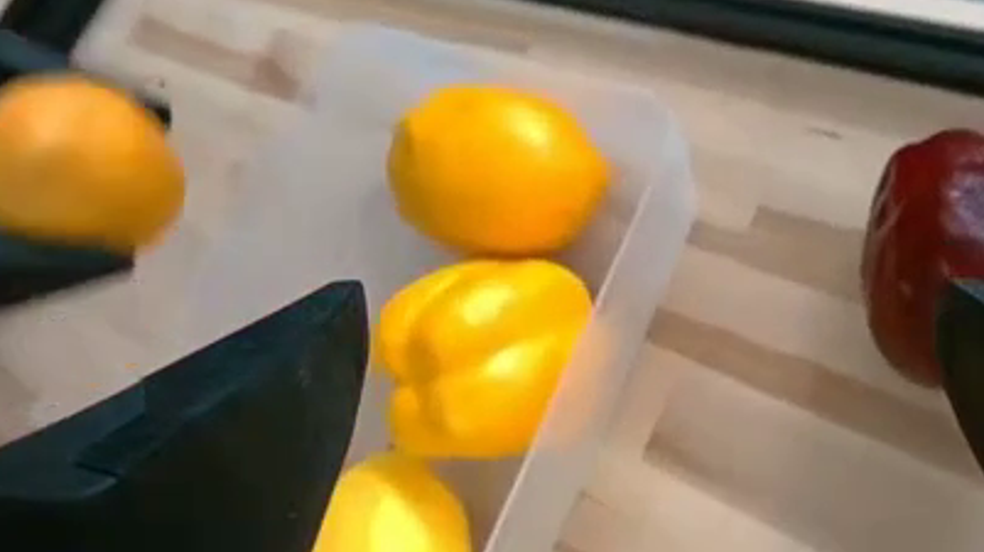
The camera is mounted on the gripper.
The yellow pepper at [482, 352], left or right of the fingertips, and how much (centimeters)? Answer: 4.8 centimeters to the left
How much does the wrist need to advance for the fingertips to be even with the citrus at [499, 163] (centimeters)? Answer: 20.0 centimeters
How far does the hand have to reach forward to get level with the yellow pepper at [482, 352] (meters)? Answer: 0.137 meters
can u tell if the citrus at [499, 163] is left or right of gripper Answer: left
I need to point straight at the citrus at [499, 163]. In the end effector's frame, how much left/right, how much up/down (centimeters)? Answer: 4.7 centimeters to the left, then 4.7 centimeters down
